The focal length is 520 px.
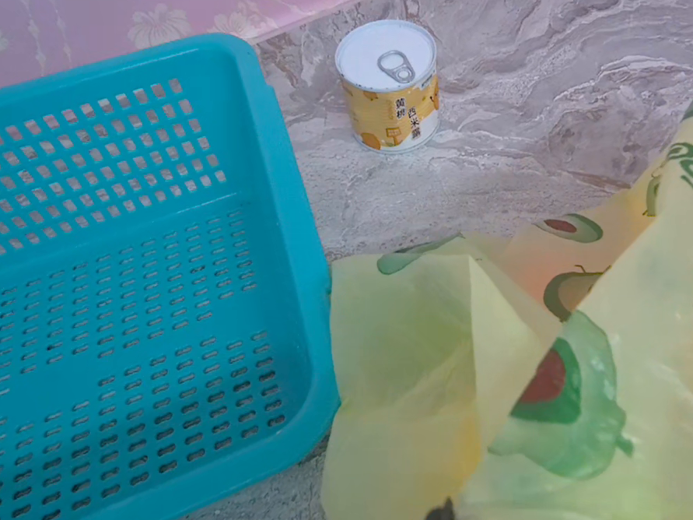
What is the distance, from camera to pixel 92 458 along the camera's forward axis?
13.35 inches

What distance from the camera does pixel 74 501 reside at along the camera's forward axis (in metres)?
0.331

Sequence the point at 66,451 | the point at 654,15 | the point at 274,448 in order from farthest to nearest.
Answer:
the point at 654,15
the point at 66,451
the point at 274,448

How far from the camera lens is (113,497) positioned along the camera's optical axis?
1.068 feet

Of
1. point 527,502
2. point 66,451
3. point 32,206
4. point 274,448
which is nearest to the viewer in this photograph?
point 527,502

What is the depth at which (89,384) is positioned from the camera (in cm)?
36.3

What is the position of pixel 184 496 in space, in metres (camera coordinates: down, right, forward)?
(0.080, -0.056, 0.213)

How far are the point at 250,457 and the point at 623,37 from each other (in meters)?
0.446

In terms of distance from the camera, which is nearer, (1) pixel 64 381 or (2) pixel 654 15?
(1) pixel 64 381

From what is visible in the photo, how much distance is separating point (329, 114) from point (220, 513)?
286 millimetres

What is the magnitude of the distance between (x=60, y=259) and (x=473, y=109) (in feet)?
1.056

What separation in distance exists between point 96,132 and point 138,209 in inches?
2.33

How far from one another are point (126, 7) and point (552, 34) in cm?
37.5

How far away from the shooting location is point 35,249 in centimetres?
41.5

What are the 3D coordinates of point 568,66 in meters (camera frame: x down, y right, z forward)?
(-0.161, 0.197, 0.428)

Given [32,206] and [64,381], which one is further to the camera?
[32,206]

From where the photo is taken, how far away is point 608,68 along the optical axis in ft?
1.369

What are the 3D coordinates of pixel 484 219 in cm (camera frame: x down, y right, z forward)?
(-2.8, 10.1, 36.7)

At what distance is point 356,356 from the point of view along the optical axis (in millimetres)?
227

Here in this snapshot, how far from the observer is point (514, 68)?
439 mm

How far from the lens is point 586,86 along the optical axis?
41.3cm

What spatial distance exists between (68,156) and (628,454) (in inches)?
14.83
